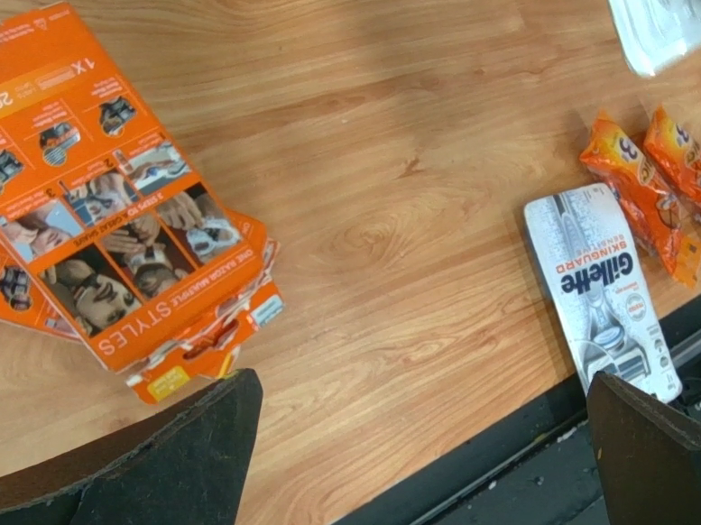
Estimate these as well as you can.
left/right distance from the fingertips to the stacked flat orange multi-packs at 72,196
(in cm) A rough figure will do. left by 18 centimetres
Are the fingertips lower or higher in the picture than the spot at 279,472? higher
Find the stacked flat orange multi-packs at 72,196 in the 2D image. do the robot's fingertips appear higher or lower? lower
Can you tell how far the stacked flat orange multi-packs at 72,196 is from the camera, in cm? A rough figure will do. 29 centimetres
